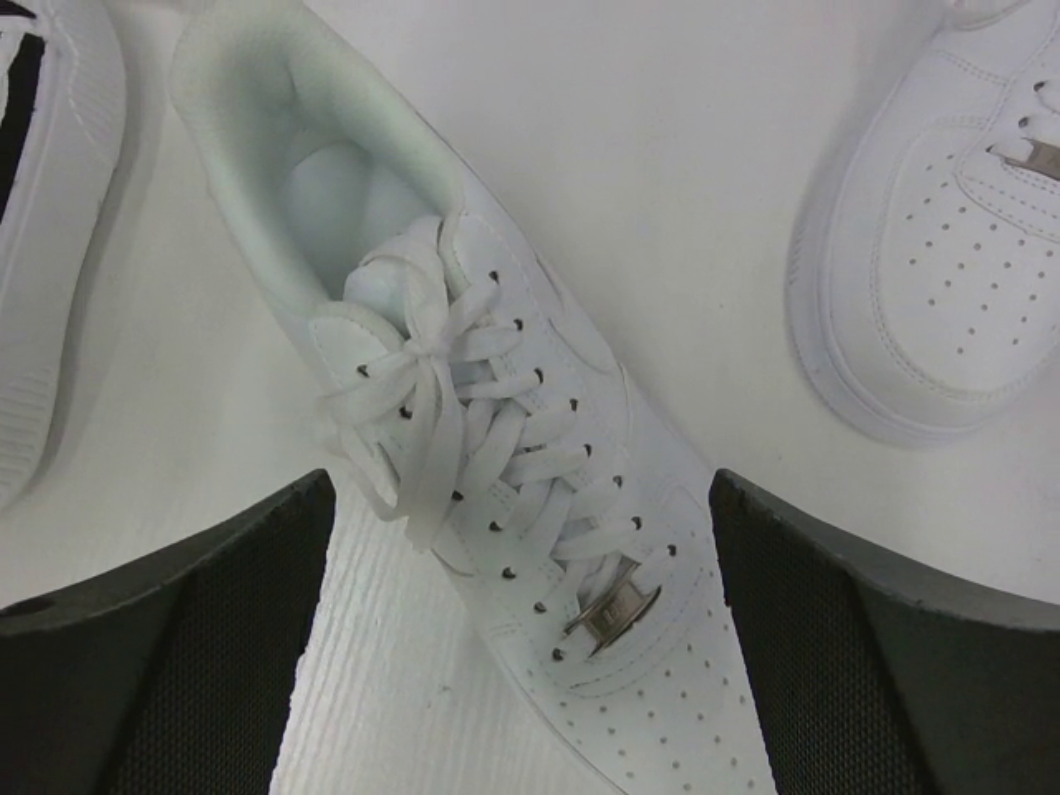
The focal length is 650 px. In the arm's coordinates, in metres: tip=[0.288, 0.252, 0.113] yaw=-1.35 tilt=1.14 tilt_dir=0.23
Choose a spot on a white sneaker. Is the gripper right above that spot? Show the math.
White sneaker: at (481, 396)
Where the gripper would land: (519, 497)
Offset right in the image: about -0.009 m
Offset up in the image: about 0.023 m
Image right, in the arm's axes = (cos(yaw), sin(yaw)) = (cos(-1.35), sin(-1.35)) = (0.219, -0.976)
Image up, in the arm's axes = (-sin(yaw), cos(yaw)) = (0.976, 0.219)
Move = offset right * image right + offset up * image up = -0.009 * (0.219, -0.976) + 0.023 * (0.976, 0.219) = (0.020, 0.014) m
Goal = tip + move = (0.288, 0.252) + (0.020, 0.014) = (0.308, 0.266) m
Length of the move = sqrt(0.020^2 + 0.014^2) = 0.024 m
Lined up (within 0.02 m)? 0.024 >= 0.02, so no
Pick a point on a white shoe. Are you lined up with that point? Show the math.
White shoe: at (60, 57)
Where the gripper would land: (519, 497)
Offset right in the image: about -0.182 m
Offset up in the image: about 0.179 m
Image right, in the arm's axes = (cos(yaw), sin(yaw)) = (cos(-1.35), sin(-1.35)) = (0.219, -0.976)
Image up, in the arm's axes = (-sin(yaw), cos(yaw)) = (0.976, 0.219)
Move = offset right * image right + offset up * image up = -0.182 * (0.219, -0.976) + 0.179 * (0.976, 0.219) = (0.135, 0.217) m
Goal = tip + move = (0.288, 0.252) + (0.135, 0.217) = (0.423, 0.469) m
Length of the move = sqrt(0.135^2 + 0.217^2) = 0.256 m
Lined up (within 0.02 m)? 0.256 >= 0.02, so no
